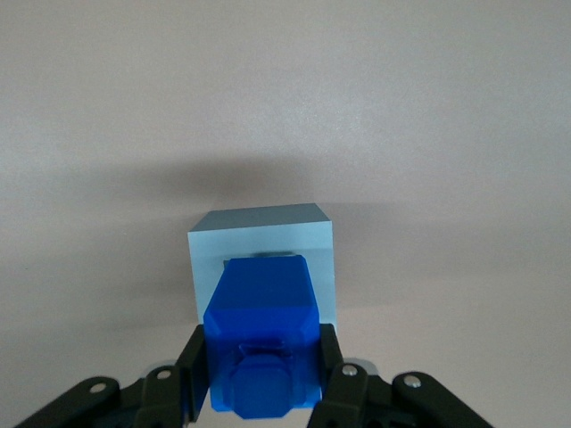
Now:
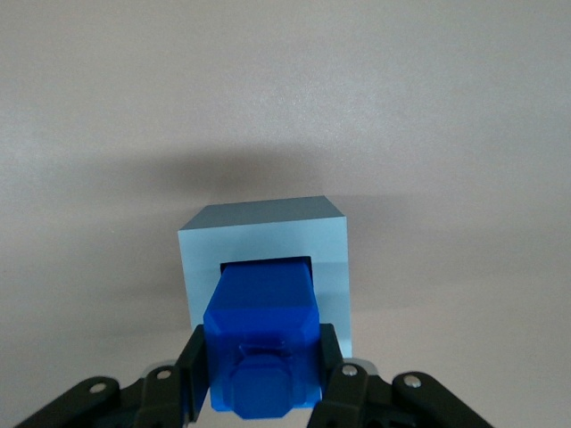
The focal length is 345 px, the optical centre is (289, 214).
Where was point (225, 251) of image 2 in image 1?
[229, 250]
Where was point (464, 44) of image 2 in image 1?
[438, 71]
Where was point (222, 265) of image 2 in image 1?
[226, 262]
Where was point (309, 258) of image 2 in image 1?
[303, 258]
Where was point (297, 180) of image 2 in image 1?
[291, 189]
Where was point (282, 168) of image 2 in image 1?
[278, 178]
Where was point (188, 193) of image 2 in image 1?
[194, 200]
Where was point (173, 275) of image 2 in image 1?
[179, 274]
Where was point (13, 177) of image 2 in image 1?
[36, 184]
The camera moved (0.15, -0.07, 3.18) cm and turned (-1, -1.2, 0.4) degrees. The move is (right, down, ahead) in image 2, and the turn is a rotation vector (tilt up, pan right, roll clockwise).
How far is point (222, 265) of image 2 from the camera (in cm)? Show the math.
In image 1: (226, 262)
Lens distortion: small
Corrected for the turn = (226, 262) rotated by (1, 1.2, -0.4) degrees = (234, 256)
Shift in x = 234 - 222 = 12 px
Pixels from centre = 234 - 289 = -55 px
Depth = (focal length * move right - pixels from centre * move ahead) / shift = (345 * 0.15 - (-55) * 3.18) / 12 = (51.75 - (-174.9)) / 12 = 226.65 / 12 = 18.9 cm
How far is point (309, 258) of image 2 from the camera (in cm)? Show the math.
In image 1: (303, 258)
Lens distortion: small
Corrected for the turn = (303, 258) rotated by (1, 1.2, -0.4) degrees = (310, 252)
Shift in y = 252 - 258 = -6 px, too small to triangulate
Estimated depth ~ 20.0 cm
